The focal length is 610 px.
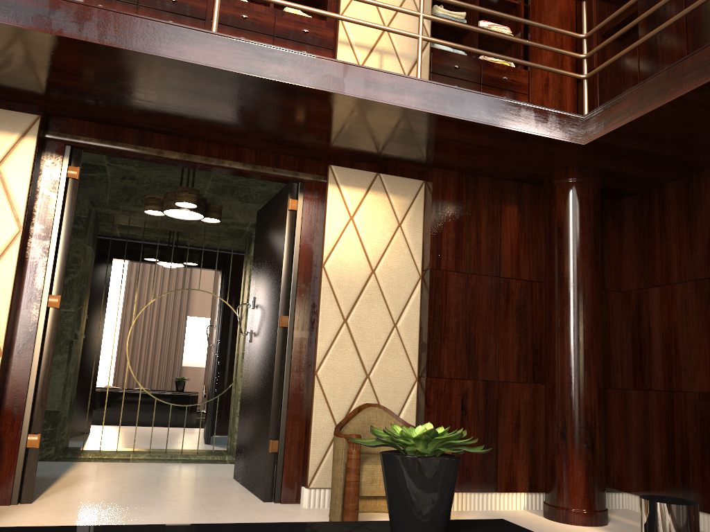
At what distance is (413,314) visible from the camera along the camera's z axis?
352 centimetres

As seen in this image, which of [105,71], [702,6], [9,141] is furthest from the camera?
[702,6]

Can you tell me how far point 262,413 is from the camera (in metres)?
3.51

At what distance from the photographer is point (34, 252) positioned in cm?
306

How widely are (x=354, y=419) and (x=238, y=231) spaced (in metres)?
2.39

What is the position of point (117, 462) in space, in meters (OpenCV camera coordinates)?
(-1.68, 1.39, 4.36)

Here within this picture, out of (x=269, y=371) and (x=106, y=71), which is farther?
(x=269, y=371)

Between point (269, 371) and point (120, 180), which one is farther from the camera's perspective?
point (120, 180)

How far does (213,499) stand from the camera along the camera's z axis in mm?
3263

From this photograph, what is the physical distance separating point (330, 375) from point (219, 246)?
7.31ft

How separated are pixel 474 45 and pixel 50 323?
10.2 ft

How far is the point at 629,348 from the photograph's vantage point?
380cm

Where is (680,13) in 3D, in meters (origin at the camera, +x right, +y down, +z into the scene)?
(1.44, -1.12, 2.71)

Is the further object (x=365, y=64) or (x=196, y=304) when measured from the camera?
(x=196, y=304)

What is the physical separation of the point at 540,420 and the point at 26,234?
295 cm

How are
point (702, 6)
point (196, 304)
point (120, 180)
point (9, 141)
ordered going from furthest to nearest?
1. point (196, 304)
2. point (120, 180)
3. point (702, 6)
4. point (9, 141)

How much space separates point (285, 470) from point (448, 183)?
187 centimetres

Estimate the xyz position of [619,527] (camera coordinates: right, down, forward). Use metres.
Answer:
(1.36, 1.34, 3.16)

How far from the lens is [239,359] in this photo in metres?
4.95

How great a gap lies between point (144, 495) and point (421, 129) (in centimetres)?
241

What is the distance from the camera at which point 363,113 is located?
9.68ft

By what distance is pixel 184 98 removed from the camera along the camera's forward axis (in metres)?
2.91

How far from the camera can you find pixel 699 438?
325cm
